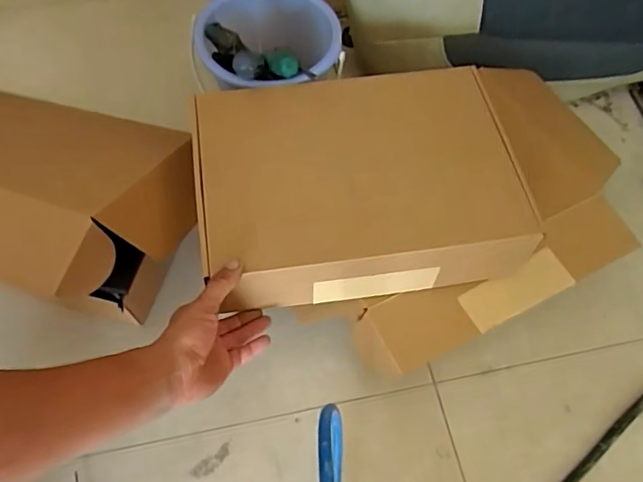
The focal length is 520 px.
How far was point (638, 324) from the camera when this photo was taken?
0.705m

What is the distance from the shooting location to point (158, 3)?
0.973 meters

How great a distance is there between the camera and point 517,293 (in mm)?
613

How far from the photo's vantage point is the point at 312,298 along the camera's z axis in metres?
0.582

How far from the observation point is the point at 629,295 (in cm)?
72.6

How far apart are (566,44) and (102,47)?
77.6cm

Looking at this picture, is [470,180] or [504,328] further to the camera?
[504,328]

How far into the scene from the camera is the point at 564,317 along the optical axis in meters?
0.696

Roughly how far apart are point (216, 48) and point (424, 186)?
1.142 ft

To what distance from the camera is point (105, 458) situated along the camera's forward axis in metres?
0.588

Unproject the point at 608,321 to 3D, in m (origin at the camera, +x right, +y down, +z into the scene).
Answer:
(0.388, 0.110, 0.702)

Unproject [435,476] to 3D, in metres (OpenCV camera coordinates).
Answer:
(0.135, 0.279, 0.600)

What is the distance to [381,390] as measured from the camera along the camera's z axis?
640 millimetres

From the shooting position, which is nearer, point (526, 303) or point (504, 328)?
point (526, 303)

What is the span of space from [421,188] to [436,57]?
31.6 centimetres

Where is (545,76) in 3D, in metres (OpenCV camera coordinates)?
(0.346, -0.254, 0.823)

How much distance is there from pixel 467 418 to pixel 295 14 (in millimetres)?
589

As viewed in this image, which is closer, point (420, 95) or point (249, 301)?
point (249, 301)

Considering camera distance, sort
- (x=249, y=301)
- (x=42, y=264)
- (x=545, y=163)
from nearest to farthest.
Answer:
(x=42, y=264) → (x=249, y=301) → (x=545, y=163)

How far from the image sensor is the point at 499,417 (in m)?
0.633

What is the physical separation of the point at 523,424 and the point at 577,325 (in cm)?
16.0

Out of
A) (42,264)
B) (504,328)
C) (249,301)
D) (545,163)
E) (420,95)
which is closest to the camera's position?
(42,264)

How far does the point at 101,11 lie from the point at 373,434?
87.7 centimetres
